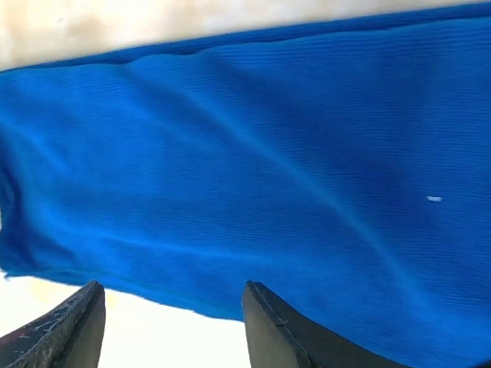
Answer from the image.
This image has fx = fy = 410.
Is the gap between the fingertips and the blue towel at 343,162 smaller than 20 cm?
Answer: yep
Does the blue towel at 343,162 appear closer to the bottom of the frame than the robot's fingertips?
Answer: nope
